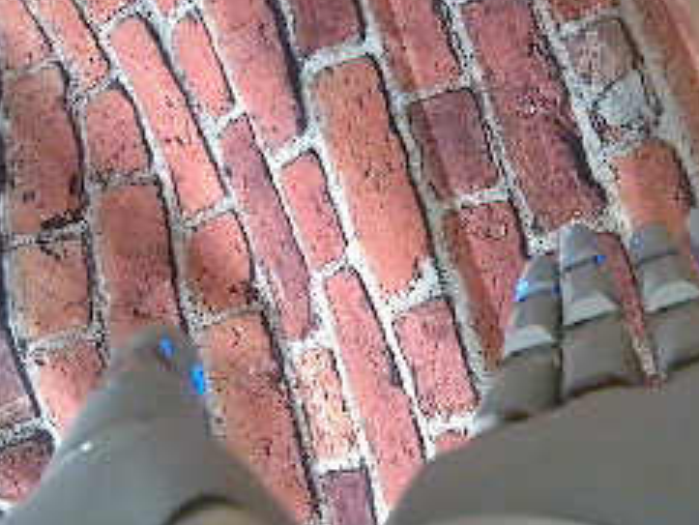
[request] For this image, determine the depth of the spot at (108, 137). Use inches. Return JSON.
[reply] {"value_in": 27.5}
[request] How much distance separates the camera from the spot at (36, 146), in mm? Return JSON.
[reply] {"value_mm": 702}
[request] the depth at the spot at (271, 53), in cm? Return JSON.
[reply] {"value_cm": 55.6}
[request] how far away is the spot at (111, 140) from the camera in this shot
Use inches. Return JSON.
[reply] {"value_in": 27.4}
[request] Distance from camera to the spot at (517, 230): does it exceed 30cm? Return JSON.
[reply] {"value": true}
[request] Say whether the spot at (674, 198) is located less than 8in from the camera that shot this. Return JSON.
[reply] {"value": false}
